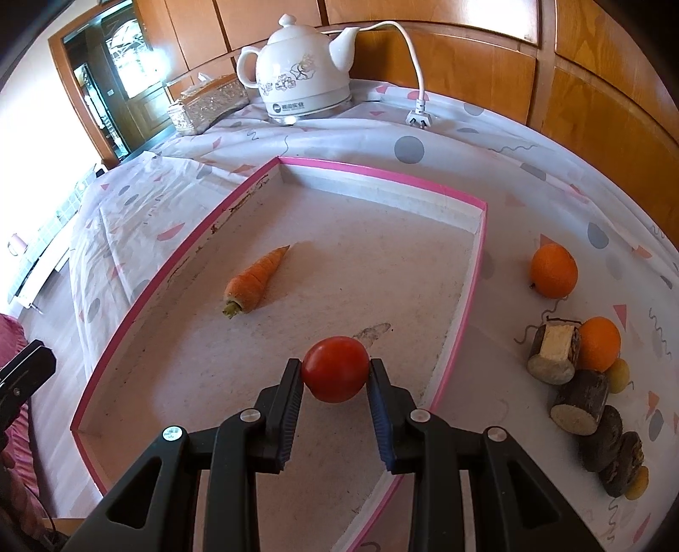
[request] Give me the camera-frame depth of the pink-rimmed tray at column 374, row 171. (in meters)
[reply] 0.185 m
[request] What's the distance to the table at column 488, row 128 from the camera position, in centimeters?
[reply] 25.9 cm
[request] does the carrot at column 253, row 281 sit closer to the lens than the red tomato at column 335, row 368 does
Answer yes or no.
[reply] no
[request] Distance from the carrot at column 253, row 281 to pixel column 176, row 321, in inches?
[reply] 2.9 in
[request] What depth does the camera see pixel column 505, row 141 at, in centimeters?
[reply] 23.9 cm
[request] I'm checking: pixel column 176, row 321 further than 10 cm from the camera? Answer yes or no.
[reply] yes
